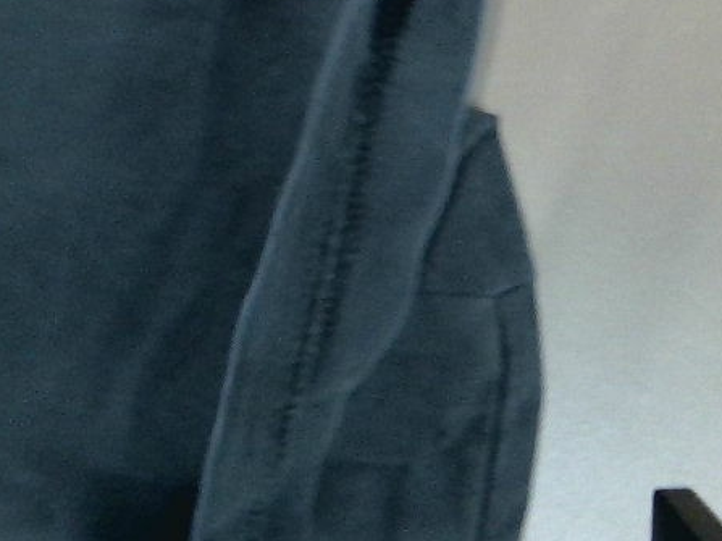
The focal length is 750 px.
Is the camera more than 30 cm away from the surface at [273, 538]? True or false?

False.

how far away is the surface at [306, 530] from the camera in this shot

16.5 cm.

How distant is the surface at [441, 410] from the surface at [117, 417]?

7.2 cm.

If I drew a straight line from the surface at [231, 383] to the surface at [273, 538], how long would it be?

3.4 cm.

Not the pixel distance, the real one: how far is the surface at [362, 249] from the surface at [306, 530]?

6.3 cm.

